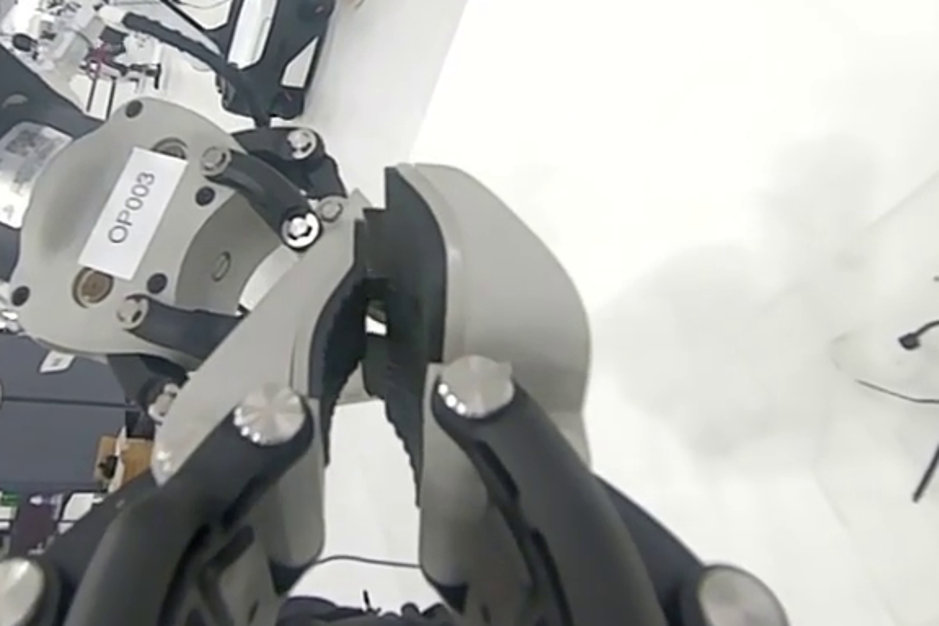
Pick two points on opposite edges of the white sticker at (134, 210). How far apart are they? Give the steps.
Actual span ≈ 3.4 cm
Opposite edges: (105, 273), (160, 155)
Apparent span = sqrt((160 - 105)^2 + (273 - 155)^2) = 130 px
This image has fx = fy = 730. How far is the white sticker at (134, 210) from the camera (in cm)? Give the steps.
Distance = focal length * actual span / apparent span = 730 * 3.4 / 130 = 19.1 cm
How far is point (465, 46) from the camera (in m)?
0.506
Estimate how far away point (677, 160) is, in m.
0.319
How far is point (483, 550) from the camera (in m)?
0.084
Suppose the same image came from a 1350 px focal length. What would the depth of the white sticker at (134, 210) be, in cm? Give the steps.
Distance = focal length * actual span / apparent span = 1350 * 3.4 / 130 = 35.3 cm
